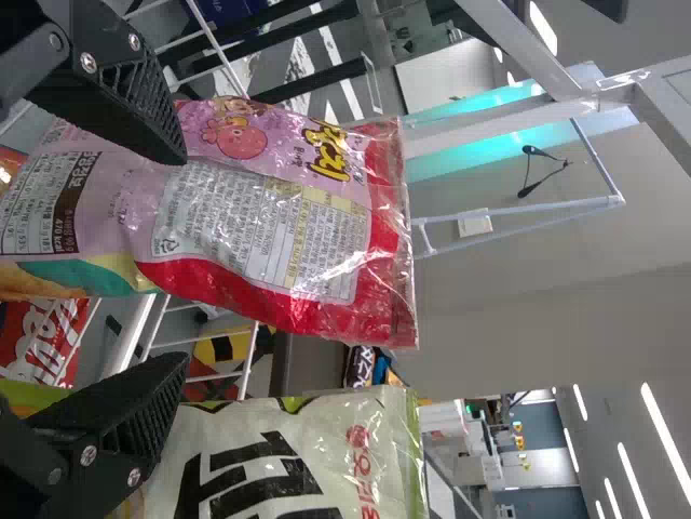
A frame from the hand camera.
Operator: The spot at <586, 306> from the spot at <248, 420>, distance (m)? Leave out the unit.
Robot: 1.43
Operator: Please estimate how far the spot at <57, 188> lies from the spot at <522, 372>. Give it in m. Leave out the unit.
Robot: 1.76
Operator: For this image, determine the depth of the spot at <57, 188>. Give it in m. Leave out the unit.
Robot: 0.19
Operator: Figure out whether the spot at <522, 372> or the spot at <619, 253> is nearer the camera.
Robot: spot at <619, 253>
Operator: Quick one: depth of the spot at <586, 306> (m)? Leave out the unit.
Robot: 1.36
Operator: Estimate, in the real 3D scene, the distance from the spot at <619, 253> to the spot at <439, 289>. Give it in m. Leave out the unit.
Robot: 0.56
